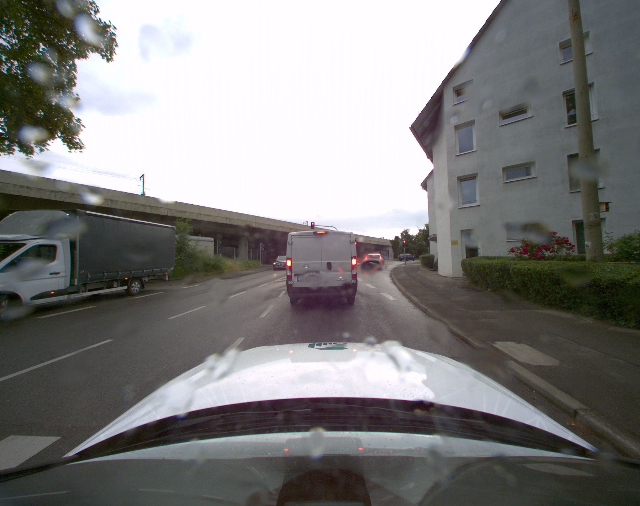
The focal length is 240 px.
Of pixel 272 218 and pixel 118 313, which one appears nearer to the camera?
pixel 118 313

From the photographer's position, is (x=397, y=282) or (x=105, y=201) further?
(x=105, y=201)

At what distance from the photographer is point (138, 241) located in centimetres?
1048

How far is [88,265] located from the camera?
832 cm

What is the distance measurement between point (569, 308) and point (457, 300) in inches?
88.6

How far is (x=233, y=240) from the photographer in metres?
44.8

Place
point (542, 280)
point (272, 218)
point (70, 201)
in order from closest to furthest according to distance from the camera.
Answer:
point (542, 280) < point (70, 201) < point (272, 218)

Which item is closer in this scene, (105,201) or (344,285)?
(344,285)

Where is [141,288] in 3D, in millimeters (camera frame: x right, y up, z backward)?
(-8353, -1648, -10958)

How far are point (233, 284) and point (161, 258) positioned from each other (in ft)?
12.1

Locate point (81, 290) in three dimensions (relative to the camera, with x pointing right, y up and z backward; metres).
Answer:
(-8.74, -1.39, -8.60)

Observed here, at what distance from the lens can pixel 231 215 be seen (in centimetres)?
3232

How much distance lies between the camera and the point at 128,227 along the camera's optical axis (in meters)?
9.87

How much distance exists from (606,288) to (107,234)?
14040mm

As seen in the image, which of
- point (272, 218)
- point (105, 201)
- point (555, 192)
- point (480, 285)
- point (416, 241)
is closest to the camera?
point (480, 285)

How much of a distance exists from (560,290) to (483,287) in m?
3.72

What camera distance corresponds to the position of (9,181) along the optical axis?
59.9 ft

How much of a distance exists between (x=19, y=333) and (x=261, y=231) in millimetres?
32598

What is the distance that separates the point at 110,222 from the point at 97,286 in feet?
8.15

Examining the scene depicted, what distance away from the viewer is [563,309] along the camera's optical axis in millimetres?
5340

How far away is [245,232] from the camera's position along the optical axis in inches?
1450

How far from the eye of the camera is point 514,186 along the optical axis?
10.9 meters

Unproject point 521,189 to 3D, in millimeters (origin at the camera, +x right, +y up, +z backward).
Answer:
(8867, 2746, -10756)
